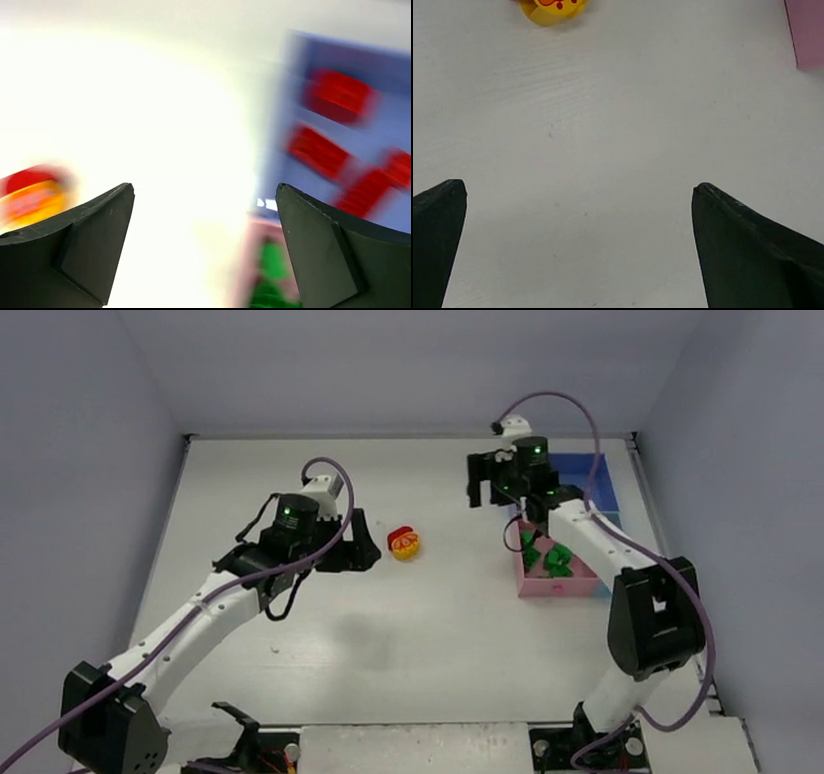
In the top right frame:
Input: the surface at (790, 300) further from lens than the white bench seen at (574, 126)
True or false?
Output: false
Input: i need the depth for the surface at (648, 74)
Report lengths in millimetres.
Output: around 350 millimetres
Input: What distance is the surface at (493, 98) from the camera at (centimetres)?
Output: around 29.3 centimetres
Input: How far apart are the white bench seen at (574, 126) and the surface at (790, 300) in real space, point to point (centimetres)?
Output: around 25.7 centimetres
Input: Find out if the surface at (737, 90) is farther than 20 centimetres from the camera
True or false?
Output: true
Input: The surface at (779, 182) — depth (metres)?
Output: around 0.418 metres
